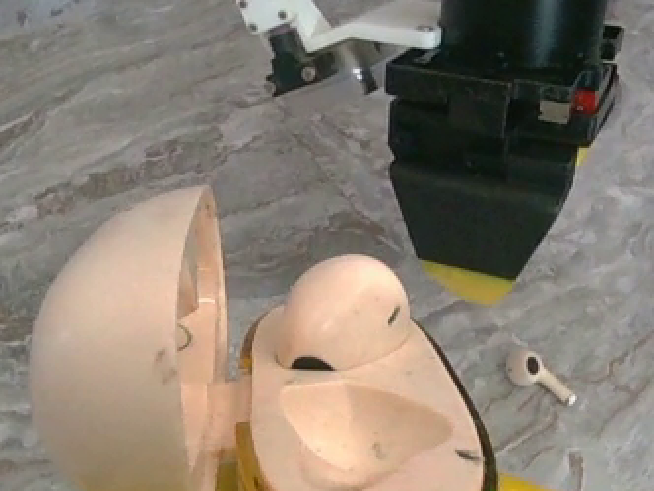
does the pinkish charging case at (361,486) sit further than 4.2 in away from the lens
Nope

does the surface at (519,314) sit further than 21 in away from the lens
Nope

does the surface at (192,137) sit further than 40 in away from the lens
Nope

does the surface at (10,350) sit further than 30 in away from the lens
Nope

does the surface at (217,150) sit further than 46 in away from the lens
Nope

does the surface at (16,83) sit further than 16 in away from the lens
Yep

